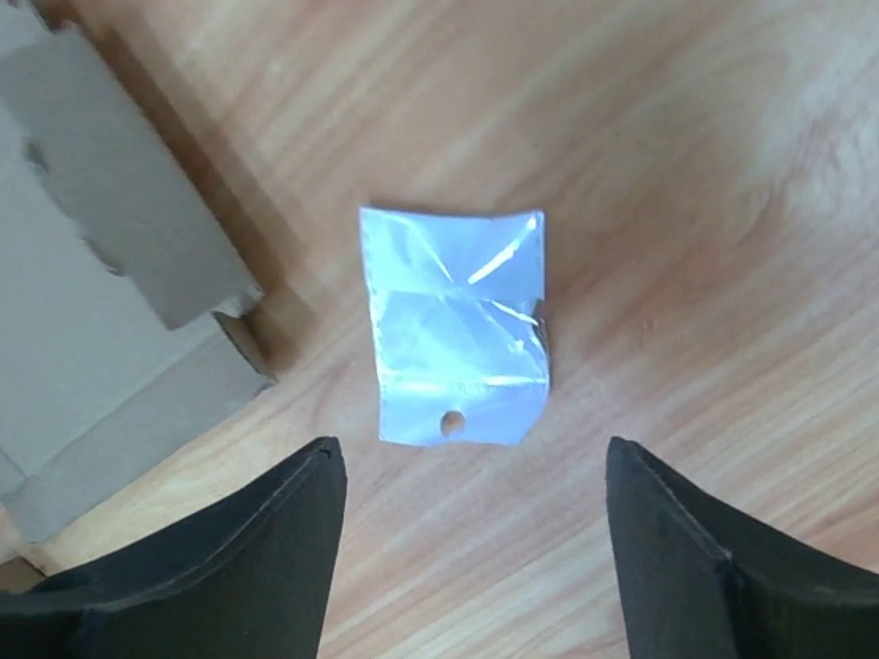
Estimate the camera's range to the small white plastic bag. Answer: 18.0 centimetres
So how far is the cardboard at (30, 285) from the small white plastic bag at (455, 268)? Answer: 15.0 centimetres
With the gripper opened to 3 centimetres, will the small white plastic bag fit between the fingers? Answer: No
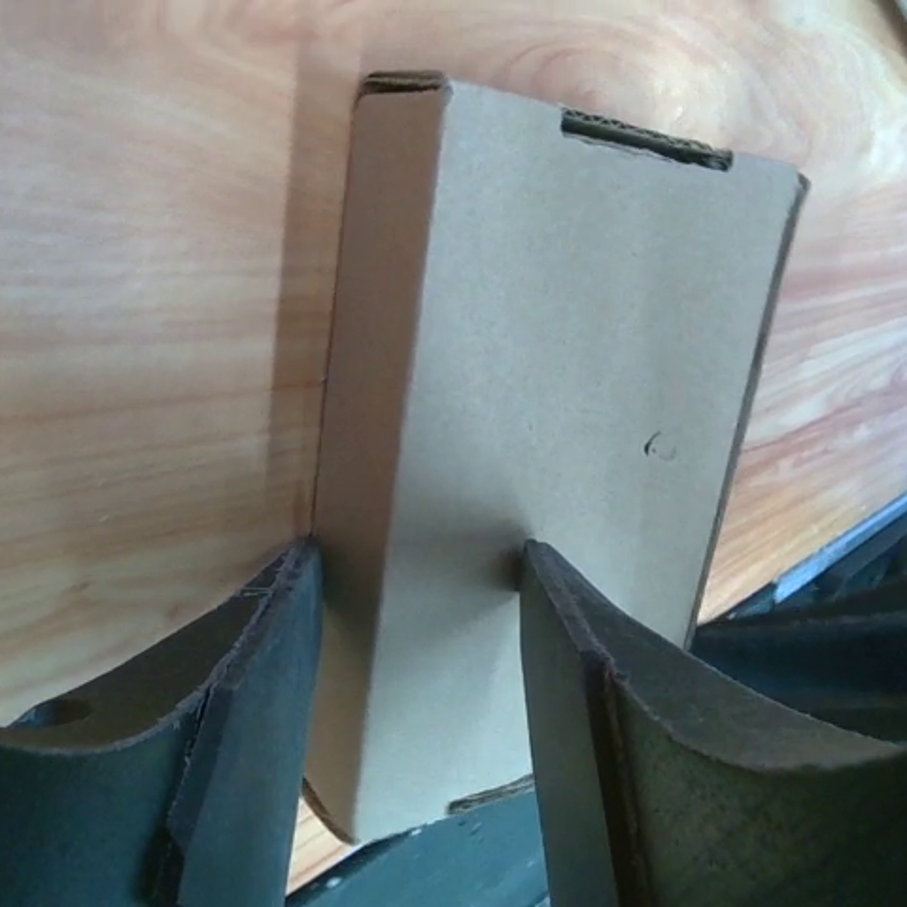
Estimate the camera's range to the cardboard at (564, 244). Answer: 13.5 centimetres
